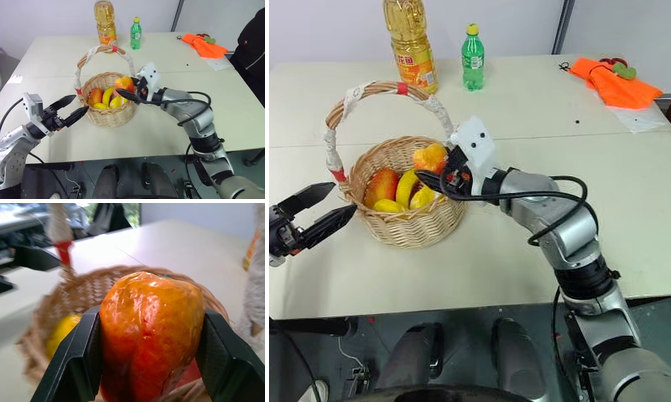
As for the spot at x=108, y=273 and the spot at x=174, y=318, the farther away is the spot at x=108, y=273.
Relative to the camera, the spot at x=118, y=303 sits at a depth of 7.2 cm.
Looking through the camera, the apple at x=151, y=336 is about 6.3 cm away.
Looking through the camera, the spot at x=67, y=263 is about 19.4 cm away.
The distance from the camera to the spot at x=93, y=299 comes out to 25.2 cm.
